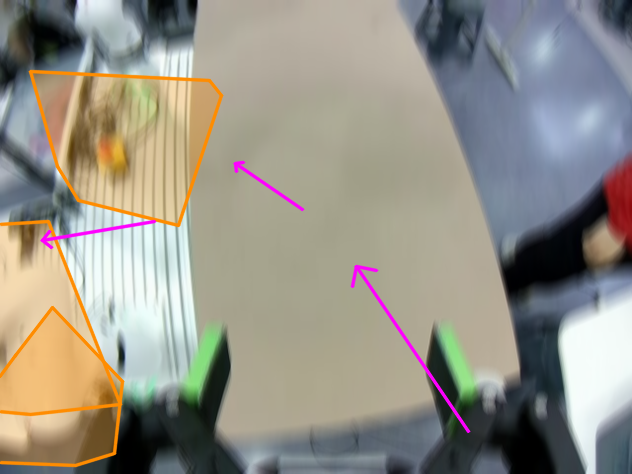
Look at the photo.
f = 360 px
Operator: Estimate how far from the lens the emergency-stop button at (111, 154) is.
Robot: Approximately 78 centimetres
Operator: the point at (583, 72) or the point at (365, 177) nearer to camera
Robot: The point at (365, 177)
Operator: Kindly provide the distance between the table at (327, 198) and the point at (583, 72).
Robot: Approximately 292 centimetres
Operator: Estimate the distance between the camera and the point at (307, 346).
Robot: Approximately 61 centimetres
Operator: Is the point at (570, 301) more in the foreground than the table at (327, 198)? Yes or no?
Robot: No
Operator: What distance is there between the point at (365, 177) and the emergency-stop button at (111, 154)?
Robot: Approximately 63 centimetres
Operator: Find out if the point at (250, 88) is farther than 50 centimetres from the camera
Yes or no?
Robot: Yes
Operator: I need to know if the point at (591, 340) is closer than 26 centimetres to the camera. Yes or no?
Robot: No
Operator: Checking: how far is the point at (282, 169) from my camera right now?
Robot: Approximately 71 centimetres
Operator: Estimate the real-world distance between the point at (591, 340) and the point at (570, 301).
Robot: Approximately 118 centimetres
